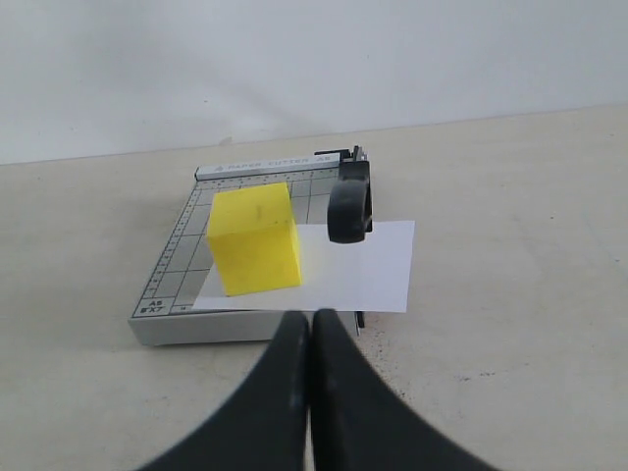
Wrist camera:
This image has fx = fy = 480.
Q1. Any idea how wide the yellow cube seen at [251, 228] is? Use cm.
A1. 6.3 cm

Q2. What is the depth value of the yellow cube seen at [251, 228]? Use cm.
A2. 34.6 cm

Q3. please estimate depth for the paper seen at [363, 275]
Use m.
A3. 0.375 m

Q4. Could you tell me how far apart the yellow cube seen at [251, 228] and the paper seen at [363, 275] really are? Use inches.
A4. 3.8 in

